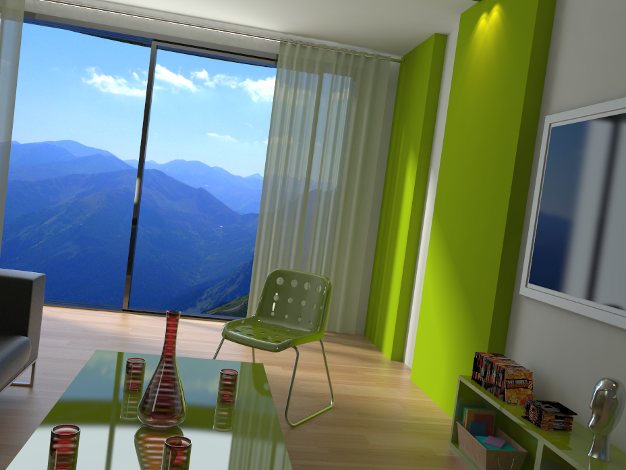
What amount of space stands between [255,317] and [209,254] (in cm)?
812

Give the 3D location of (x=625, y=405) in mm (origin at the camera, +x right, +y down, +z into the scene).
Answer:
(1213, 661, 2314)

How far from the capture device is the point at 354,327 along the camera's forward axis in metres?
5.56

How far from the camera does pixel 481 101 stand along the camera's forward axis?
3721mm

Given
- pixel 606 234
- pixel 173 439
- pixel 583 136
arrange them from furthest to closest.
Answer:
pixel 583 136
pixel 606 234
pixel 173 439

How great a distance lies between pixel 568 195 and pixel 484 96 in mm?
1117

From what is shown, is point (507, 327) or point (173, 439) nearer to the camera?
point (173, 439)

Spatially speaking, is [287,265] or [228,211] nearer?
[287,265]

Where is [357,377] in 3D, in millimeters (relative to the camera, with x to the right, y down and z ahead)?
(317, 1009, 4221)

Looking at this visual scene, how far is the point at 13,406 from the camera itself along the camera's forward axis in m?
2.94

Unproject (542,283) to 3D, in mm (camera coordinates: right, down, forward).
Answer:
(1126, 236, 2928)

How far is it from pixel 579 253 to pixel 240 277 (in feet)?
30.8

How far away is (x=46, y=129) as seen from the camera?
1055 centimetres

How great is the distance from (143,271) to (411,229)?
7.73 meters

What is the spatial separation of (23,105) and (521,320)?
9.76m

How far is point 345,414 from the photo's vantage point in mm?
3434

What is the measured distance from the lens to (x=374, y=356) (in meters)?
4.93

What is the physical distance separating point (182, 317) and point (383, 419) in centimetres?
258

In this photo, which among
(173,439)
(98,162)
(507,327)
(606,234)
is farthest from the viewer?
(98,162)

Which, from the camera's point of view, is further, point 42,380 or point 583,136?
point 42,380

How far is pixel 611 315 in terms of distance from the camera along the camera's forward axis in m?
2.41

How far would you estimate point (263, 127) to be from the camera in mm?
11519

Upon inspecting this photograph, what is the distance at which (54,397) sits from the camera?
10.3 ft
